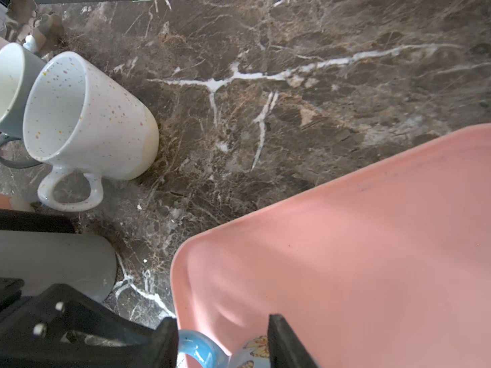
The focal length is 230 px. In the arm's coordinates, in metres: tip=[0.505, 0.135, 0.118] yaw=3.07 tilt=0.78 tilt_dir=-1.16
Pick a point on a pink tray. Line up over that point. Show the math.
Pink tray: pixel (396, 262)
Going straight down, the gripper lands at: (271, 288)
Error right in the image ≈ 0.086 m
Error up in the image ≈ 0.021 m
Image right, in the arm's axes = (cos(yaw), sin(yaw)) = (cos(3.07), sin(3.07)) = (-0.997, 0.072)
Image up, in the arm's axes = (-sin(yaw), cos(yaw)) = (-0.072, -0.997)
Move = error right · image right + error up · image up = 0.086 · (-0.997, 0.072) + 0.021 · (-0.072, -0.997) = (-0.087, -0.015) m
New position = tip + move = (0.505, 0.135) + (-0.087, -0.015) = (0.418, 0.120) m
Distance to move = √((-0.087)² + (-0.015)²) = 0.088 m
Lined up to begin with (within 0.02 m)? 0.088 ≥ 0.02, so no
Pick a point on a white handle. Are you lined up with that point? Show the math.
White handle: pixel (60, 172)
Going straight down, the gripper lands at: (271, 288)
Error right in the image ≈ -0.160 m
Error up in the image ≈ 0.091 m
Image right, in the arm's axes = (cos(yaw), sin(yaw)) = (cos(3.07), sin(3.07)) = (-0.997, 0.072)
Image up, in the arm's axes = (-sin(yaw), cos(yaw)) = (-0.072, -0.997)
Move = error right · image right + error up · image up = -0.160 · (-0.997, 0.072) + 0.091 · (-0.072, -0.997) = (0.153, -0.102) m
New position = tip + move = (0.505, 0.135) + (0.153, -0.102) = (0.658, 0.033) m
Distance to move = √(0.153² + (-0.102)²) = 0.184 m
Lined up (within 0.02 m)? 0.184 ≥ 0.02, so no
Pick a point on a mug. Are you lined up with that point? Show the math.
Mug: pixel (89, 126)
Going straight down, the gripper lands at: (271, 288)
Error right in the image ≈ -0.117 m
Error up in the image ≈ 0.118 m
Image right, in the arm's axes = (cos(yaw), sin(yaw)) = (cos(3.07), sin(3.07)) = (-0.997, 0.072)
Image up, in the arm's axes = (-sin(yaw), cos(yaw)) = (-0.072, -0.997)
Move = error right · image right + error up · image up = -0.117 · (-0.997, 0.072) + 0.118 · (-0.072, -0.997) = (0.108, -0.126) m
New position = tip + move = (0.505, 0.135) + (0.108, -0.126) = (0.613, 0.009) m
Distance to move = √(0.108² + (-0.126)²) = 0.166 m
Lined up (within 0.02 m)? 0.166 ≥ 0.02, so no
